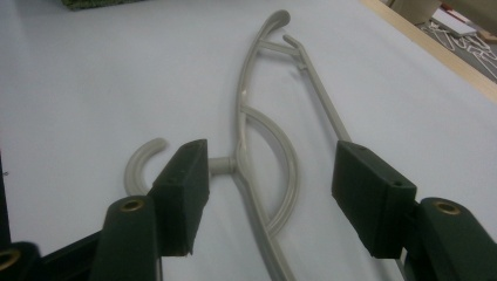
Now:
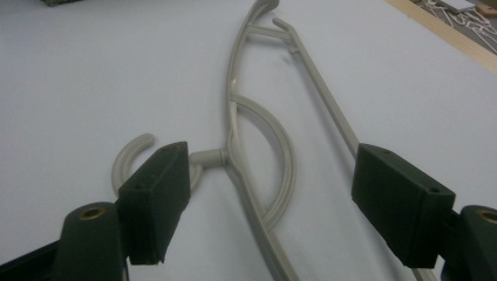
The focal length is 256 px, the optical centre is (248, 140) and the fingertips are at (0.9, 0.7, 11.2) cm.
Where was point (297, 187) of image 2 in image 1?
[299, 199]
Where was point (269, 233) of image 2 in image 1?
[271, 240]
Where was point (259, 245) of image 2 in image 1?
[262, 251]
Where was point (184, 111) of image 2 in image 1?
[195, 119]
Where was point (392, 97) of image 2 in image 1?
[392, 117]
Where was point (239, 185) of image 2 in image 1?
[245, 193]
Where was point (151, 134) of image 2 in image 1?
[163, 138]
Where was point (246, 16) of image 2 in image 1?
[259, 31]
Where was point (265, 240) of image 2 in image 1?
[267, 246]
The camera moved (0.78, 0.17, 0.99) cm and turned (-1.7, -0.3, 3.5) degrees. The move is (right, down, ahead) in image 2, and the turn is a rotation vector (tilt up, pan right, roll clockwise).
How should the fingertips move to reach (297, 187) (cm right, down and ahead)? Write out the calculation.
In image 1: (299, 199)
Lens distortion: small
With the camera's turn undone = (299, 199) rotated by (1.7, 0.3, -3.5) degrees = (303, 188)
Parallax in x = 303 − 297 = 6 px, too small to triangulate
Depth ≈ 19.6 cm
Right of the camera = (x − centre x) × depth ÷ focal length = (297 − 248) × 19.6 ÷ 256 = 3.8 cm
Down from the camera = (y − centre y) × depth ÷ focal length = (187 − 140) × 19.6 ÷ 256 = 3.6 cm
Offset = (right, down, depth) − fingertips = (3.8, 3.6, 19.6) − (0.9, 0.7, 11.2) = (2.9, 2.9, 8.4) cm
Between the fingers? no
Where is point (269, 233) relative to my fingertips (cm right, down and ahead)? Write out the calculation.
In image 1: (271, 240)
Lens distortion: small
With the camera's turn undone = (271, 240) rotated by (1.7, 0.3, -3.5) degrees = (278, 230)
Parallax in x = 278 − 269 = 9 px, too small to triangulate
Depth ≈ 17.3 cm
Right of the camera = (x − centre x) × depth ÷ focal length = (269 − 248) × 17.3 ÷ 256 = 1.4 cm
Down from the camera = (y − centre y) × depth ÷ focal length = (233 − 140) × 17.3 ÷ 256 = 6.3 cm
Offset = (right, down, depth) − fingertips = (1.4, 6.3, 17.3) − (0.9, 0.7, 11.2) = (0.5, 5.6, 6.1) cm
Between the fingers? no
